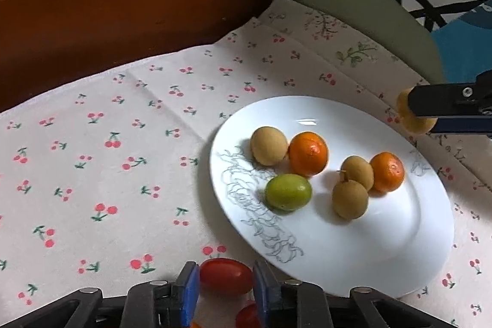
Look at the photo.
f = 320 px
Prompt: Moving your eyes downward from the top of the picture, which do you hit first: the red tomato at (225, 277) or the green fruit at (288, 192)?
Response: The green fruit.

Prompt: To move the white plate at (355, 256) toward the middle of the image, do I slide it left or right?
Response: Left.

